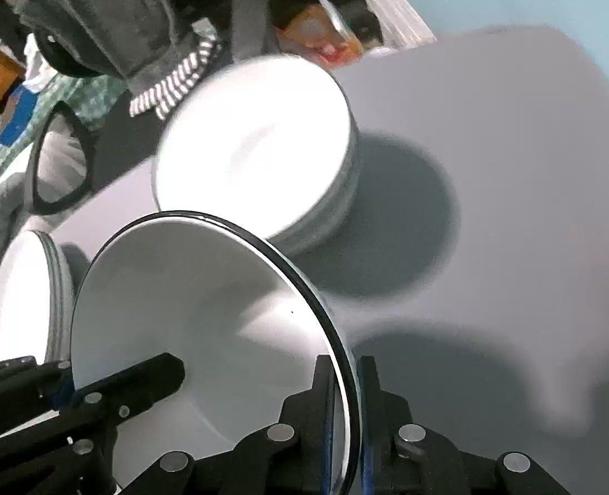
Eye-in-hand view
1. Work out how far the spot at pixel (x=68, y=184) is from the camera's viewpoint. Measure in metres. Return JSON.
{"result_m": 0.940}
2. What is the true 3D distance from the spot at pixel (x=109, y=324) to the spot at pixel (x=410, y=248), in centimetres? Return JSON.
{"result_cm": 16.4}
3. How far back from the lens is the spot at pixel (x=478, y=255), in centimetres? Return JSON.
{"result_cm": 18.2}
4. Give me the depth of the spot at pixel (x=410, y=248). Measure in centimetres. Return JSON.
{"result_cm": 19.6}
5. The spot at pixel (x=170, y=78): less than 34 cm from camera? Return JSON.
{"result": false}
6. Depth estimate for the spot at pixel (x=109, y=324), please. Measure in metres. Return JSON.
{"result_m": 0.117}
